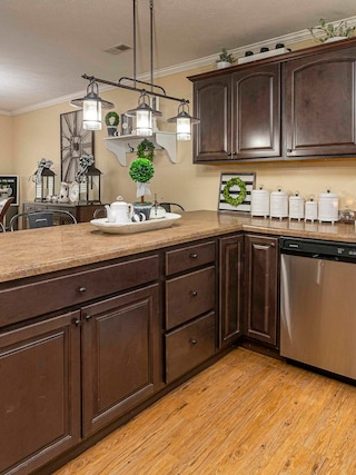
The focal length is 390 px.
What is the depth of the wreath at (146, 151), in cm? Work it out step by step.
Edge pixels: (146, 139), (146, 159)
Physical size ≈ 21.4 cm
Size in the image = 159 − 139 = 20 px
Depth = focal length × physical size ÷ size in the image = 390 × 21.4 ÷ 20 = 417.3 cm
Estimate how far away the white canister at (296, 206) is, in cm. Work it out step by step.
Edge pixels: (296, 191), (296, 220)
Physical size ≈ 22.5 cm
Size in the image = 220 − 191 = 29 px
Depth = focal length × physical size ÷ size in the image = 390 × 22.5 ÷ 29 = 302.6 cm
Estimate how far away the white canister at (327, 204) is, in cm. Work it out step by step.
Edge pixels: (328, 189), (328, 222)
Physical size ≈ 24.2 cm
Size in the image = 222 − 189 = 33 px
Depth = focal length × physical size ÷ size in the image = 390 × 24.2 ÷ 33 = 286.0 cm
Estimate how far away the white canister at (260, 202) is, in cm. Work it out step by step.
Edge pixels: (260, 186), (259, 217)
Physical size ≈ 25.5 cm
Size in the image = √((260 − 259)² + (217 − 186)²) = 31 px
Depth = focal length × physical size ÷ size in the image = 390 × 25.5 ÷ 31 = 320.8 cm
